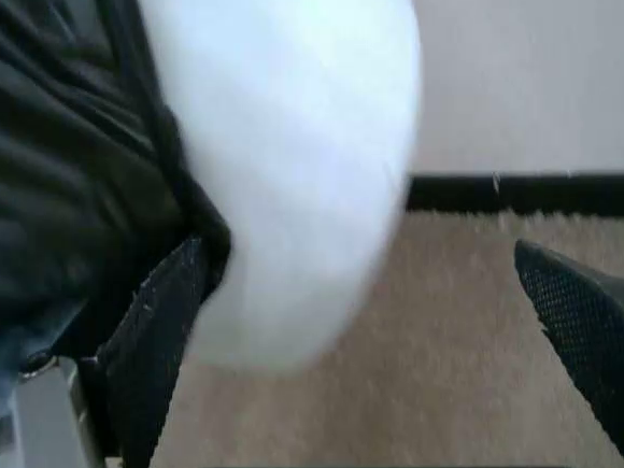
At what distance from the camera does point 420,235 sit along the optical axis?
51.7 centimetres

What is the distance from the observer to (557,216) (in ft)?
1.468

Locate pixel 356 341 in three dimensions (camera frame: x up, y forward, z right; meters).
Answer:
(-0.109, 0.471, 0.060)

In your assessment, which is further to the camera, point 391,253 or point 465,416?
point 391,253

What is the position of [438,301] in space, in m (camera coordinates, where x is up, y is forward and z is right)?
(-0.067, 0.455, 0.166)

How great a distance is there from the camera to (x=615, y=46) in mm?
313

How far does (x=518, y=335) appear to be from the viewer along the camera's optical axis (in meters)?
0.398

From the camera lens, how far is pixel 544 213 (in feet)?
1.490

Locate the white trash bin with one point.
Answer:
[288, 156]

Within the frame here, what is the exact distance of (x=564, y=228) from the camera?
0.437 metres

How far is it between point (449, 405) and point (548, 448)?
95mm

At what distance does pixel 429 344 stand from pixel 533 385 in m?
0.113

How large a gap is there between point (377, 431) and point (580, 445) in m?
0.199

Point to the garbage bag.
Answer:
[62,136]

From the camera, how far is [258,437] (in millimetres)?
454

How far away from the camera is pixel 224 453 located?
1.510 feet

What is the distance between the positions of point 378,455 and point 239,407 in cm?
20.3
